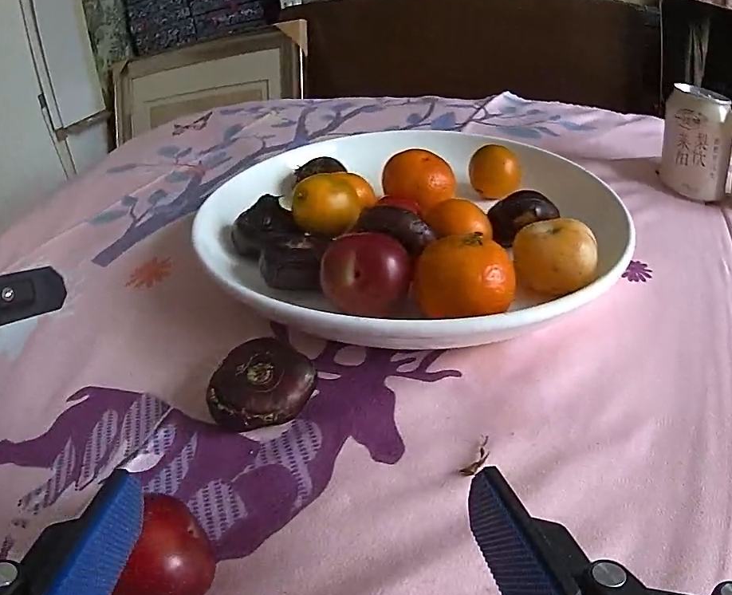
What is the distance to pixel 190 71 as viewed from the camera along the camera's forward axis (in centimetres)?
121.6

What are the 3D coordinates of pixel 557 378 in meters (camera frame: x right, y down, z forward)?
(0.085, 0.033, 0.202)

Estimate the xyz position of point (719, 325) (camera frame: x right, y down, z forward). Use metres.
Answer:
(0.193, 0.010, 0.216)

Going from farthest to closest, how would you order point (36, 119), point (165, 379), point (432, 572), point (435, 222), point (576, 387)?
point (36, 119)
point (435, 222)
point (165, 379)
point (576, 387)
point (432, 572)

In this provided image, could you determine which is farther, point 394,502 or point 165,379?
point 165,379

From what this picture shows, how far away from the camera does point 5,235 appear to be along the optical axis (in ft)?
1.257

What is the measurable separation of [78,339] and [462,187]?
0.903ft

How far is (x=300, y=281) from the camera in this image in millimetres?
236

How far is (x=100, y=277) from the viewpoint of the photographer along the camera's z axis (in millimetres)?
306

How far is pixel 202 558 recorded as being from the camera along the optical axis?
126mm

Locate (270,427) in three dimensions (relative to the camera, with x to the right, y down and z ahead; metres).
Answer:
(-0.038, 0.053, 0.193)

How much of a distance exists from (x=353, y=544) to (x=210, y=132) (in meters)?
0.547

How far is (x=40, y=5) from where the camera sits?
1.010 meters

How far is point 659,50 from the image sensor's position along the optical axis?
866 mm

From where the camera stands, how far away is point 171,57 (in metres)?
1.235

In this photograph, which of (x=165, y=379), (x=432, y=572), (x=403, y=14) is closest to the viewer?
(x=432, y=572)

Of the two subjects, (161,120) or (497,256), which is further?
(161,120)

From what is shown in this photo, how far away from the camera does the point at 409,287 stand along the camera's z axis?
0.218m

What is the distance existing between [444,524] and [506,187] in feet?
0.777

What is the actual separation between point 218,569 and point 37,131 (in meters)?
1.465

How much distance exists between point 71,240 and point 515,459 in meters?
0.377

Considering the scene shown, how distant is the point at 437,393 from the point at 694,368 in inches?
5.06

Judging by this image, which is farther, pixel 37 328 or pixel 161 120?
pixel 161 120
